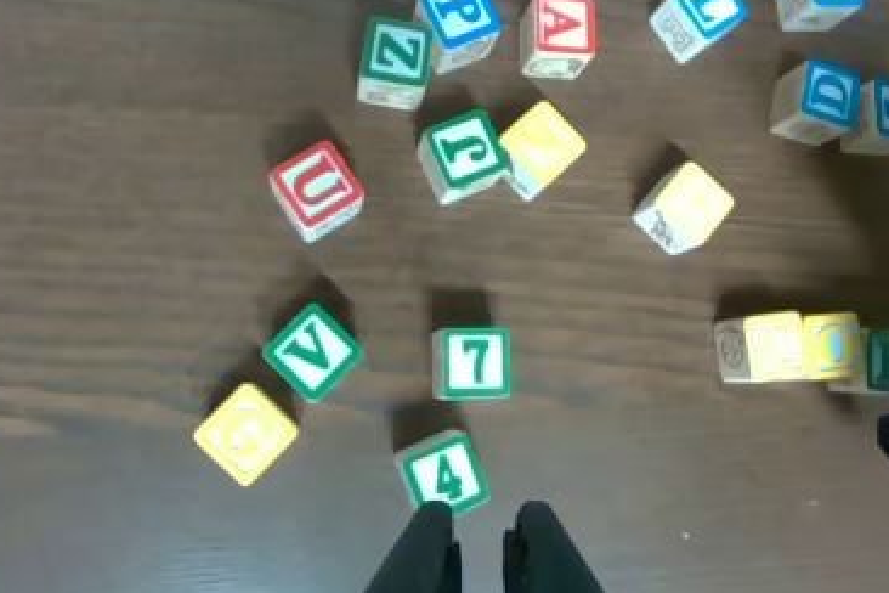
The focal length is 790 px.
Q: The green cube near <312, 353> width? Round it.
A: Approximately 0.03 m
